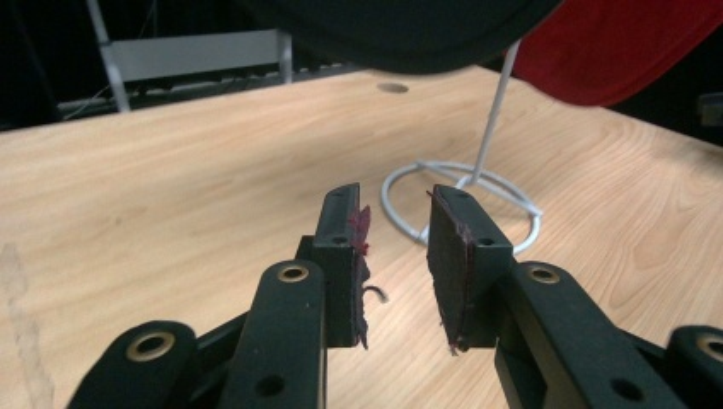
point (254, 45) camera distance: 1.743 metres
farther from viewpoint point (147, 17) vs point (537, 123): point (147, 17)
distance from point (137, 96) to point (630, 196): 2.161 metres
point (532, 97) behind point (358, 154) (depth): 0.209 metres
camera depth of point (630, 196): 0.369 metres
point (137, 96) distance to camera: 1.895 metres
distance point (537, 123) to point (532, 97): 0.115 metres
